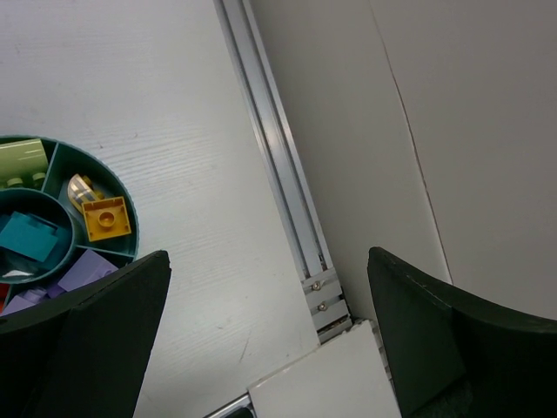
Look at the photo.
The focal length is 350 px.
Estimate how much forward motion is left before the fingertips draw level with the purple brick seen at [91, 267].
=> roughly 1.9 inches
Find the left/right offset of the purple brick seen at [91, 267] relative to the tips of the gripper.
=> 5.2 inches to the left
